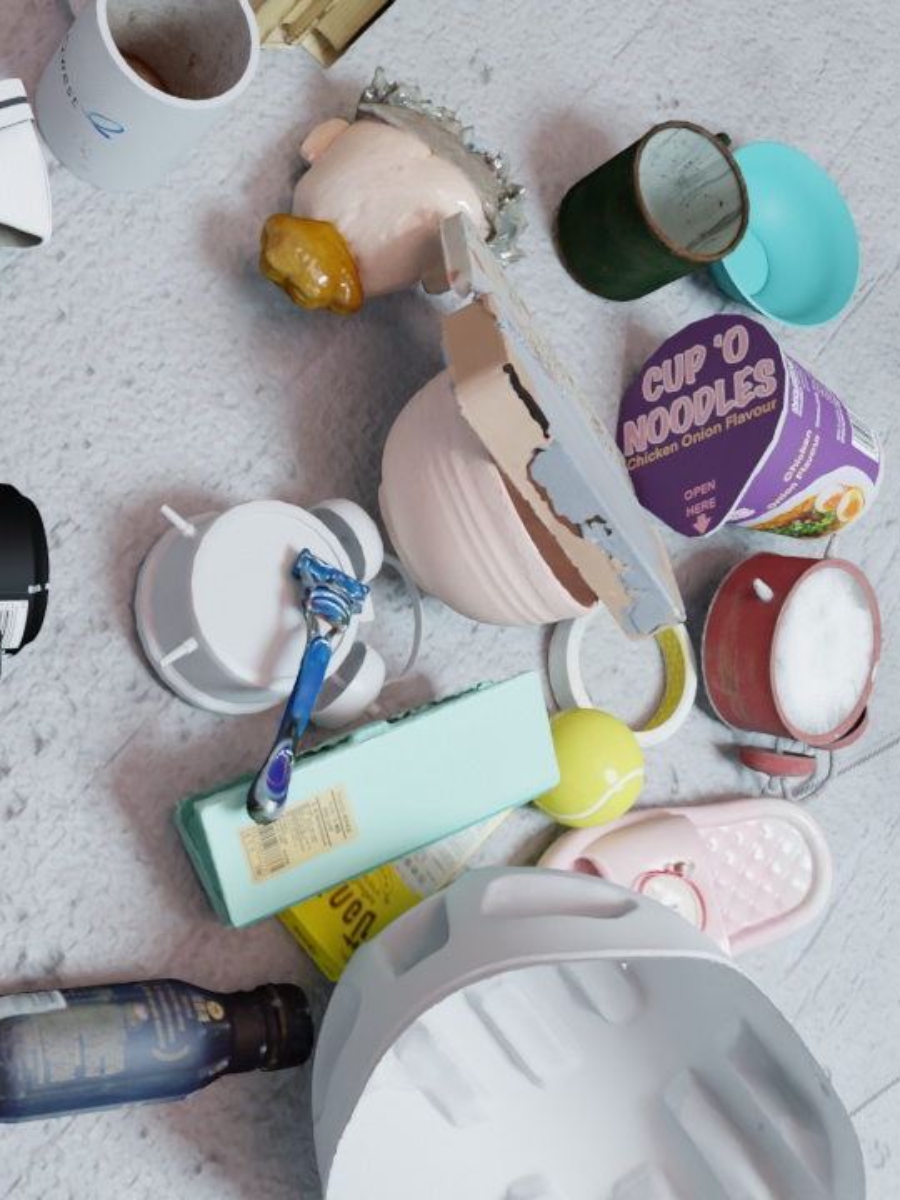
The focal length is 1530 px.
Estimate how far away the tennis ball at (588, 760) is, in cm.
83.3
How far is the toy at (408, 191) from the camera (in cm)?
82.7
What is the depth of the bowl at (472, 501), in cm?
80.4
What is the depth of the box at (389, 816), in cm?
74.1
